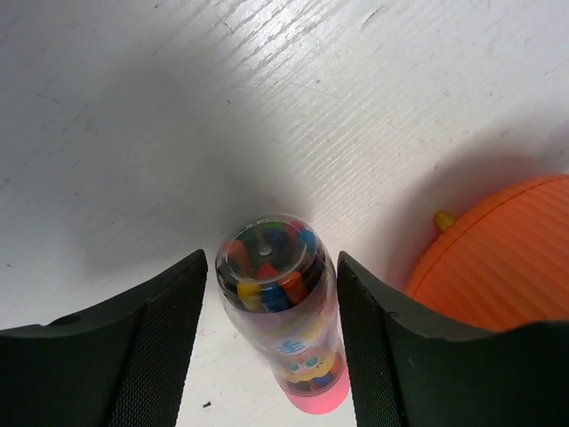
### Which would the camera see as farther away: the spot at (364,182) or the spot at (7,94)?
spot at (364,182)

### the depth at the spot at (278,355) (m)?
0.147

### Next: the spot at (236,395) or the spot at (120,280), which is closer to the camera?
spot at (120,280)

### Compute the depth of the spot at (295,119) in camera coordinates. In m, please.
0.136

